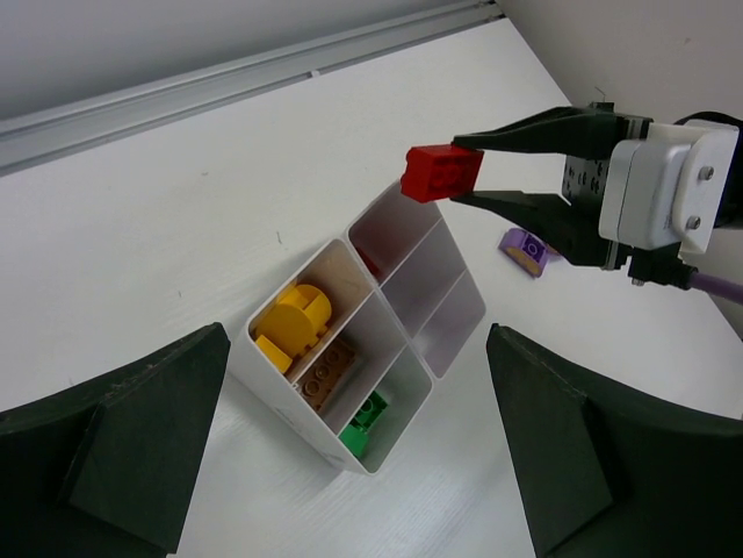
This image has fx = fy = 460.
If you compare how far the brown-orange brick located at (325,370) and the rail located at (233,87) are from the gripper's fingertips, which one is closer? The brown-orange brick.
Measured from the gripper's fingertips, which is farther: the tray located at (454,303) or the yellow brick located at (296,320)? The tray.
